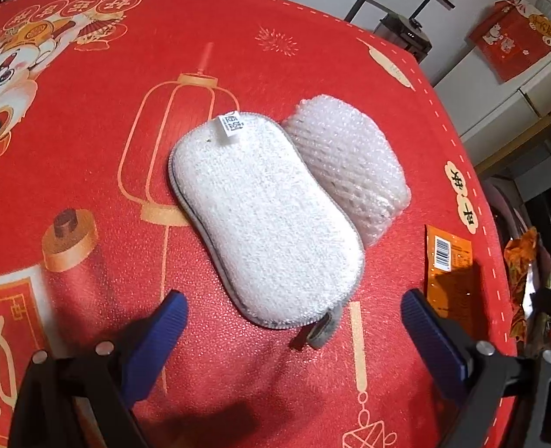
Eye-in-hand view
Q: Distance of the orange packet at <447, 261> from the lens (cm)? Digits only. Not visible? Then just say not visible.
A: 23.9
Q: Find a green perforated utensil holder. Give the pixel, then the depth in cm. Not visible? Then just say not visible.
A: not visible
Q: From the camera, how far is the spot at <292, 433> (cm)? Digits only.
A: 13.7
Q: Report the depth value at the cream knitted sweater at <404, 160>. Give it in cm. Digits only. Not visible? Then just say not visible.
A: not visible
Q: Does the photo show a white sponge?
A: Yes
